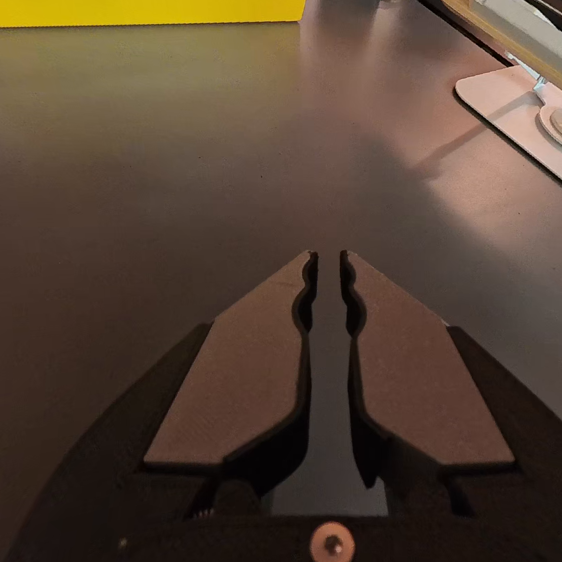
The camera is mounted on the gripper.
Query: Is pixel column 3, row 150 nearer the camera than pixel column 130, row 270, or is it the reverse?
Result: pixel column 130, row 270
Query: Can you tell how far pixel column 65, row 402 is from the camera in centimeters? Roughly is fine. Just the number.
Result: 16
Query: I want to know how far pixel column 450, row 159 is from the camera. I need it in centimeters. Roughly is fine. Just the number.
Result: 29
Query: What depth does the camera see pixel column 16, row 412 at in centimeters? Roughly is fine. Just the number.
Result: 16
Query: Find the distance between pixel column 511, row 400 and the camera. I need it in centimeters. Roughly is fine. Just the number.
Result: 7
